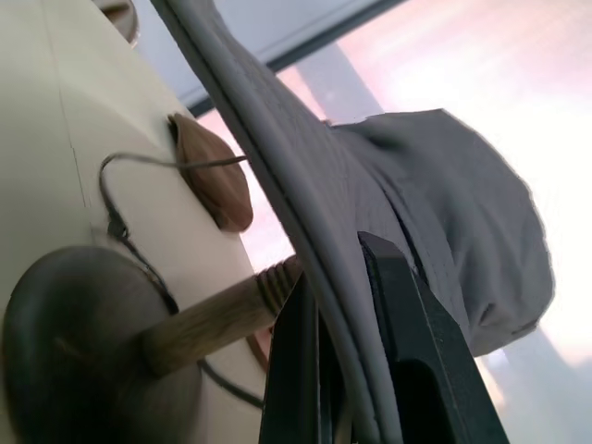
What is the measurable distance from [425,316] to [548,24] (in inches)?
40.92

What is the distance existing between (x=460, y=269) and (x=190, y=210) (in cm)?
30.5

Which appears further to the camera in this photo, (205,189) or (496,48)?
(496,48)

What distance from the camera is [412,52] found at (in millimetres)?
869

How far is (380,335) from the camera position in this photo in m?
0.06

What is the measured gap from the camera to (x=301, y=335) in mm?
67

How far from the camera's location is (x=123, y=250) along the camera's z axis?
0.21m

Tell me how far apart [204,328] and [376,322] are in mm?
112

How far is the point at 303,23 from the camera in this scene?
3.046ft

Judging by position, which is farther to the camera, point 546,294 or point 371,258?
point 546,294

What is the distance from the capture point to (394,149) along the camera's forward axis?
0.16 metres

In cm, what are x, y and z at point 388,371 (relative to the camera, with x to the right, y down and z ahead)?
(1.6, 2.4, 5.8)

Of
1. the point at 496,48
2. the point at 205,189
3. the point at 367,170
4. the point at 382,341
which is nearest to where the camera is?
the point at 382,341

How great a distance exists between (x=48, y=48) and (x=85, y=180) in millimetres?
156

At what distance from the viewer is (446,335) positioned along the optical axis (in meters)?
0.06

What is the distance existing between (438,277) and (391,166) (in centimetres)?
4.9

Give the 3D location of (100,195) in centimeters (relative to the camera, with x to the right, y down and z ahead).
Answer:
(-12.6, -1.7, 23.9)

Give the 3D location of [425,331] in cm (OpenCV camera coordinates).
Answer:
(2.3, 1.9, 6.3)

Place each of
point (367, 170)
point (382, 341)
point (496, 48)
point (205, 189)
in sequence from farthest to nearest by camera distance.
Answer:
point (496, 48) → point (205, 189) → point (367, 170) → point (382, 341)

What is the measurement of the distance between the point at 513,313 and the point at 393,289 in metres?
0.13

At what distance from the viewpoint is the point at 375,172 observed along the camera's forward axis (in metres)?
0.14

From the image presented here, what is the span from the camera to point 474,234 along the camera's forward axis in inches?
6.05

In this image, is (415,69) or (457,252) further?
(415,69)
